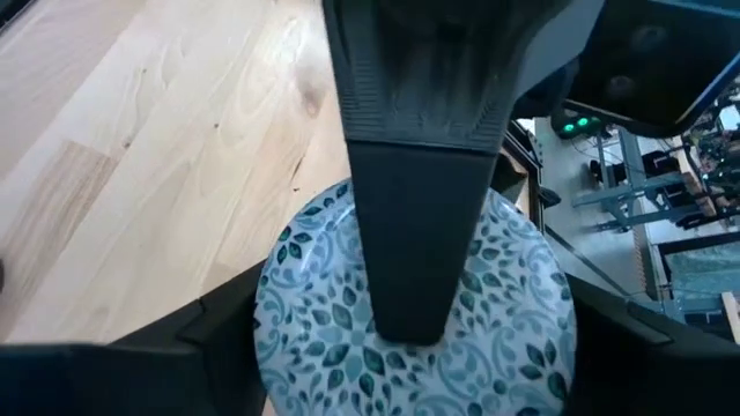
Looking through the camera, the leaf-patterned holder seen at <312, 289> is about 71 millimeters away.
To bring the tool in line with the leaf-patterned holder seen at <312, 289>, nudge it left.
